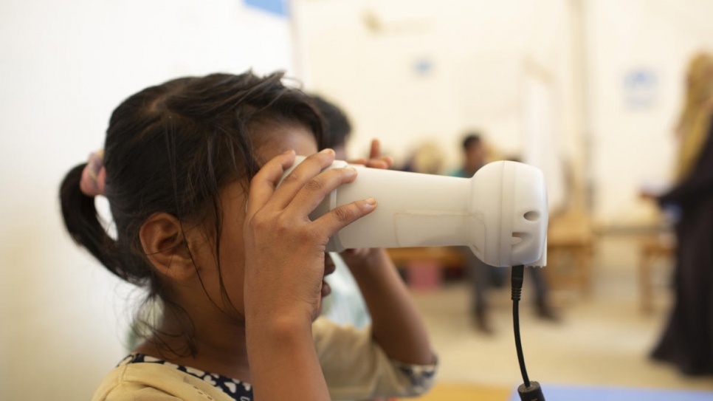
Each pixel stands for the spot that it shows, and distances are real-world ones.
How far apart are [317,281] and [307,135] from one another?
24 centimetres

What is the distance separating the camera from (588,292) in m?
3.69

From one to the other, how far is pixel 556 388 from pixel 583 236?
2836 millimetres

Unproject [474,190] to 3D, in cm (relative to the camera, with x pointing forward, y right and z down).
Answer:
(52, 11, -1)

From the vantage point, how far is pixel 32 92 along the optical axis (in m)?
0.79

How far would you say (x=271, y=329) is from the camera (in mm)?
510

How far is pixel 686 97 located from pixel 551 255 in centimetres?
154

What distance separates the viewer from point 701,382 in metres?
2.25

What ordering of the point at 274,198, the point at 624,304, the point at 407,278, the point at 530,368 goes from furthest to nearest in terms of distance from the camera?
the point at 407,278, the point at 624,304, the point at 530,368, the point at 274,198

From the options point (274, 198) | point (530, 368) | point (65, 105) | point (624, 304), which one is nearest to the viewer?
point (274, 198)

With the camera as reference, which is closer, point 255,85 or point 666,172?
point 255,85

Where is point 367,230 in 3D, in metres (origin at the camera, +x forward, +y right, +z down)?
(0.55, 0.01, 0.03)

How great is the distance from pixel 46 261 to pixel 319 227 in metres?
0.54

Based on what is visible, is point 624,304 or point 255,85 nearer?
point 255,85

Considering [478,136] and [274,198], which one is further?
[478,136]

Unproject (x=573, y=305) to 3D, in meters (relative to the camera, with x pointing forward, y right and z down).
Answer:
(3.48, 1.40, 0.68)

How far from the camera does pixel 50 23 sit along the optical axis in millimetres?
817

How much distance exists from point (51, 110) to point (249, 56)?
651 millimetres

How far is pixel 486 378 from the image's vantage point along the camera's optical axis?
7.89ft

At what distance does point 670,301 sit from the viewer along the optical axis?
3.34m

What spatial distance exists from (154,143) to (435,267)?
3.54 m

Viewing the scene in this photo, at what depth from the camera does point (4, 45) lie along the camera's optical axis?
745mm

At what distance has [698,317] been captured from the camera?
231cm
